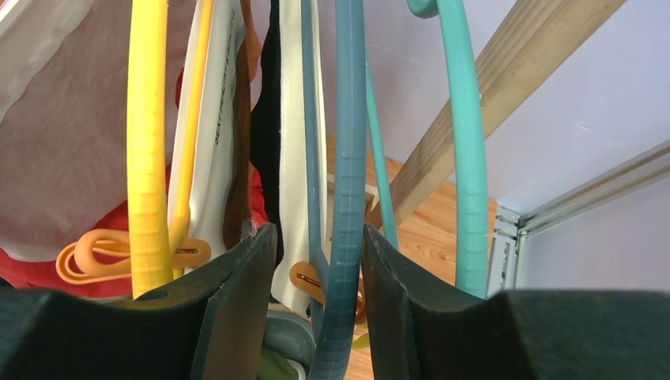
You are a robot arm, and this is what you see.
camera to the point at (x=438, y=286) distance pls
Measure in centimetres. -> roughly 8.2cm
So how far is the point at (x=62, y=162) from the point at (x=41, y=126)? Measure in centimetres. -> roughly 3.9cm
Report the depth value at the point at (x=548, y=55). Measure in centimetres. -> roughly 14.0cm
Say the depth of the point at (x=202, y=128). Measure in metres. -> roughly 0.189m
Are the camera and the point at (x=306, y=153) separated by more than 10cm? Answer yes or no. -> yes
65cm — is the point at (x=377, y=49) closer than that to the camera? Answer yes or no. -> yes
